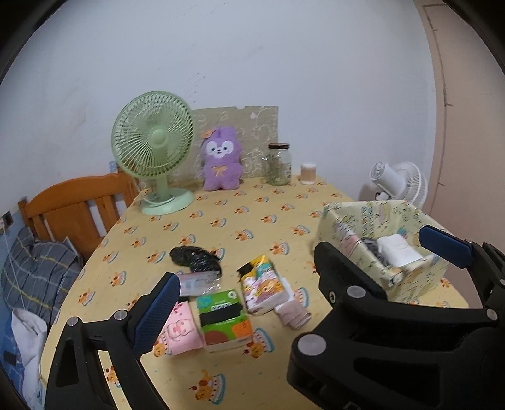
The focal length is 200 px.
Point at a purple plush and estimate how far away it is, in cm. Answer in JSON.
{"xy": [220, 164], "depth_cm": 59.3}
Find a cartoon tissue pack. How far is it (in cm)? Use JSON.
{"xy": [263, 285], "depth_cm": 22.7}
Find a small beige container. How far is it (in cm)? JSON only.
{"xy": [308, 173], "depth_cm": 64.5}
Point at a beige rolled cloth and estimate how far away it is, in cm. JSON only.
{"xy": [291, 312], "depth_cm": 21.0}
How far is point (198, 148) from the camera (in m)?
0.652
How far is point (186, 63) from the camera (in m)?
0.489
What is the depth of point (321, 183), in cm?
67.3
